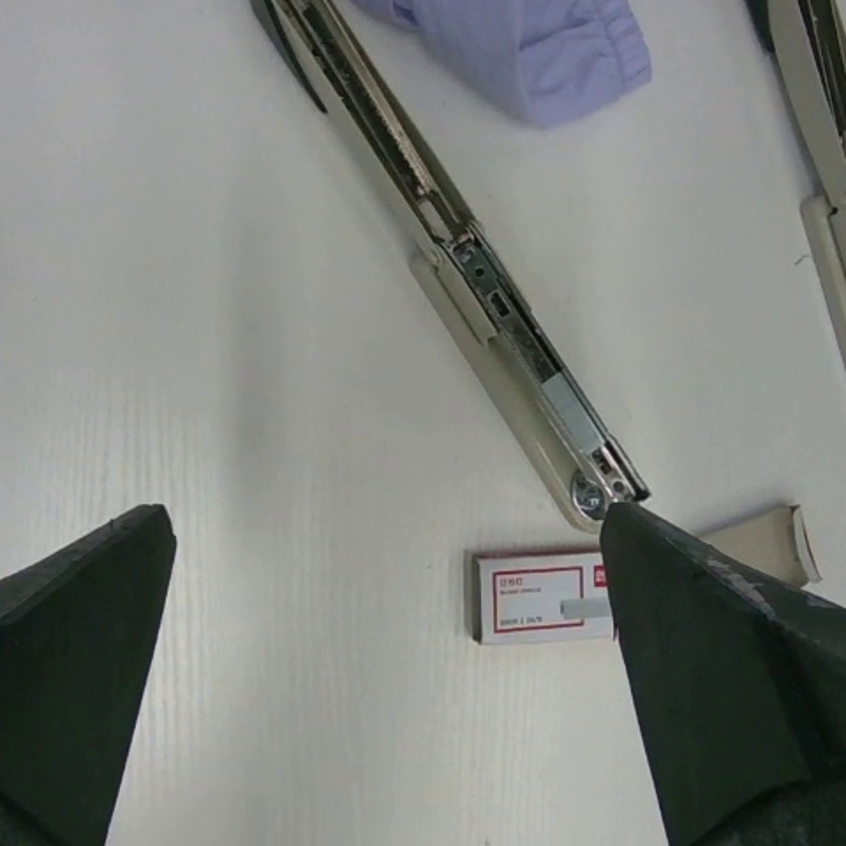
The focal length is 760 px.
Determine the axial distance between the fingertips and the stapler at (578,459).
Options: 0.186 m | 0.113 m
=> 0.113 m
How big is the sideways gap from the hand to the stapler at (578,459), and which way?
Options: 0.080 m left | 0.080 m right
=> 0.080 m right
